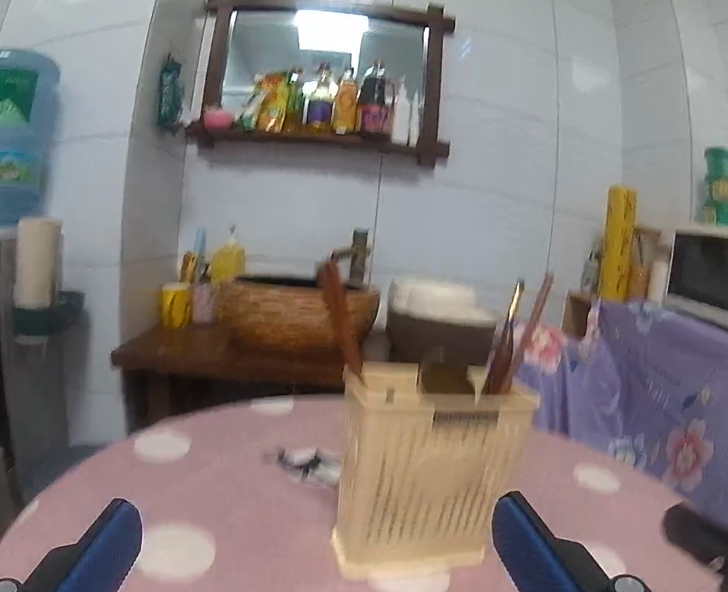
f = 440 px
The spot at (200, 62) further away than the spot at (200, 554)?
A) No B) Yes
B
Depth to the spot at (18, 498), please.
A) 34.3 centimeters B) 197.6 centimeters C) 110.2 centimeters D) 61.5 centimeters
D
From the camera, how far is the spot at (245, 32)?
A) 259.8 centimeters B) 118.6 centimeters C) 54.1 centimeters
B
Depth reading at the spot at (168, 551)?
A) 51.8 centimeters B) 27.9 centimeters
B
